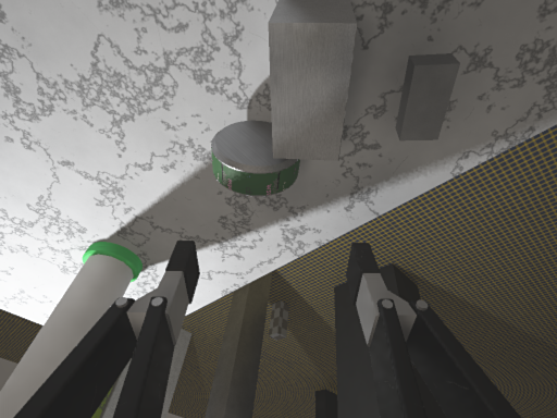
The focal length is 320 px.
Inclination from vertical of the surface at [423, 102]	90 deg
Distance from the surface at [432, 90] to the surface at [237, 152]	17.3 centimetres
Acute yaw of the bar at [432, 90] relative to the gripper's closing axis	84 deg
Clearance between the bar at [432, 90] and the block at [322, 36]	5.6 centimetres
